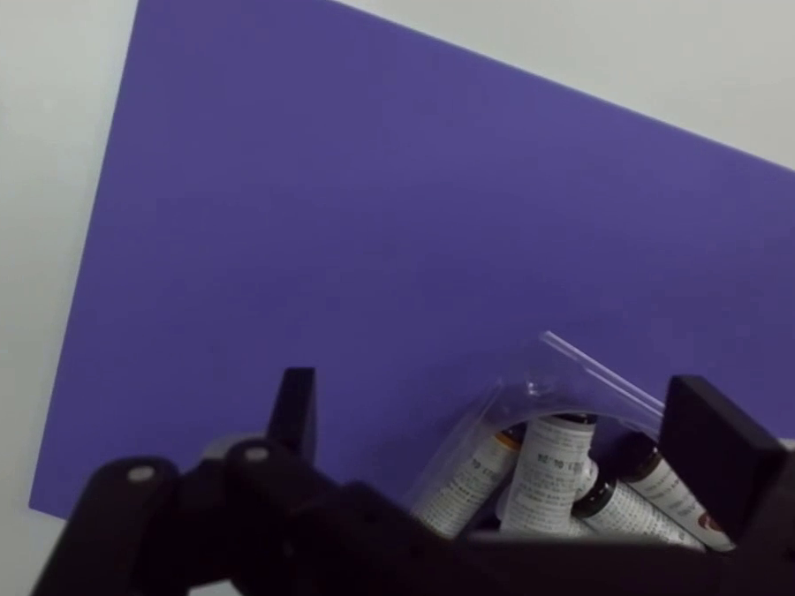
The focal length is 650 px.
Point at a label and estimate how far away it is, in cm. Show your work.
Pixel: (558, 440)
Endpoints: (517, 467), (578, 485)
Size in the image = sqrt((578 - 517)**2 + (485 - 467)**2) = 64 px
Actual size ~ 2.3 cm
Depth = focal length * actual size / size in the image = 650 * 2.3 / 64 = 23.4 cm
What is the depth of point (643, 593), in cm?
8.6
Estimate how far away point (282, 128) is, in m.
0.26
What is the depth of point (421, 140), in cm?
25.3
